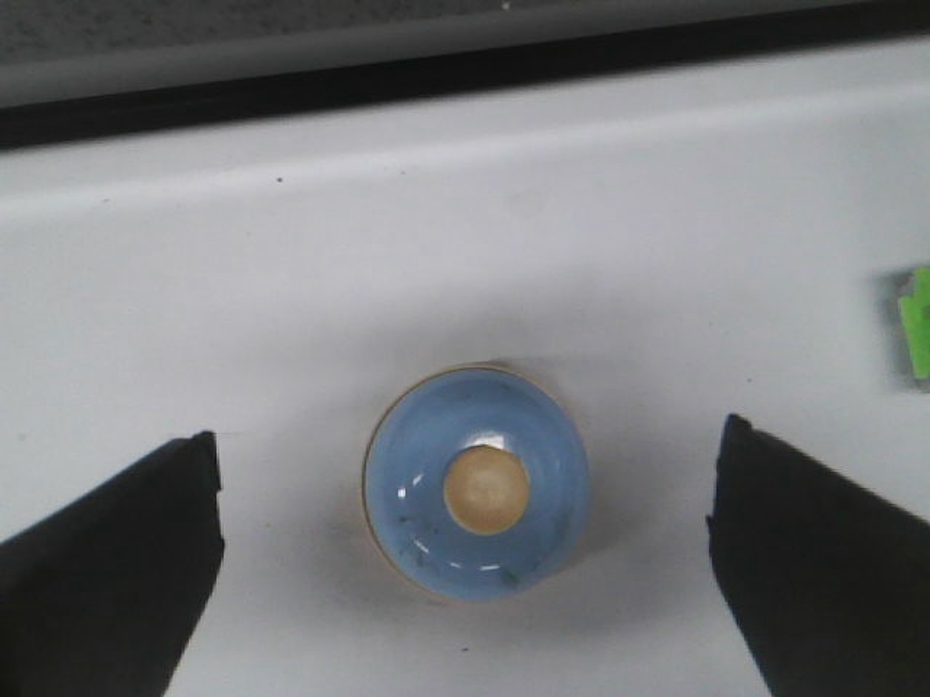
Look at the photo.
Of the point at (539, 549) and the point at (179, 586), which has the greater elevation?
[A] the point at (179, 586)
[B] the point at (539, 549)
A
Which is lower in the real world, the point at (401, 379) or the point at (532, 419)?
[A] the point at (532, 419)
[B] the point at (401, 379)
B
